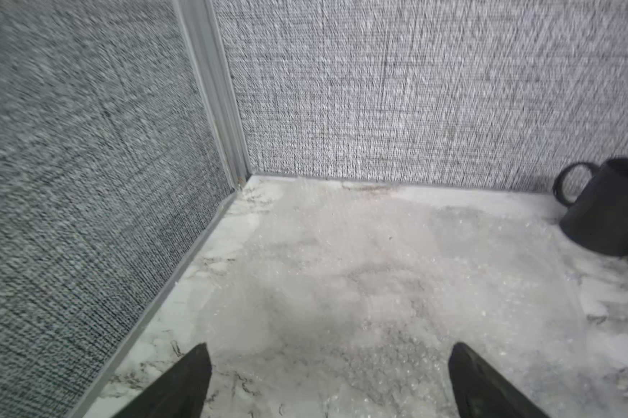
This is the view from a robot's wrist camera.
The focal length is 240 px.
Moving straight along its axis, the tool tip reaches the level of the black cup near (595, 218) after 8 in.
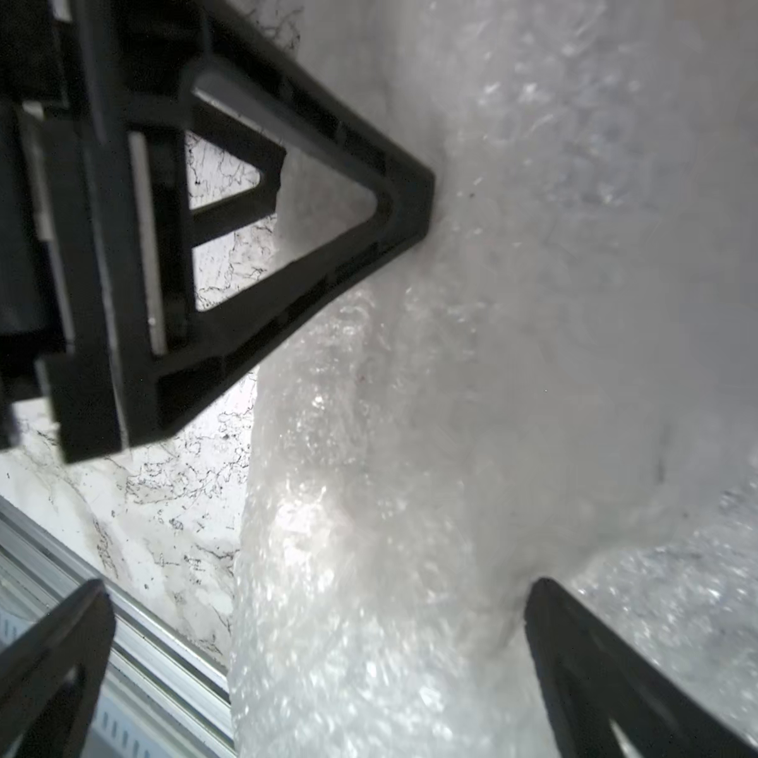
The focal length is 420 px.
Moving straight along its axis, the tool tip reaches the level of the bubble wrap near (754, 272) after 3 in.
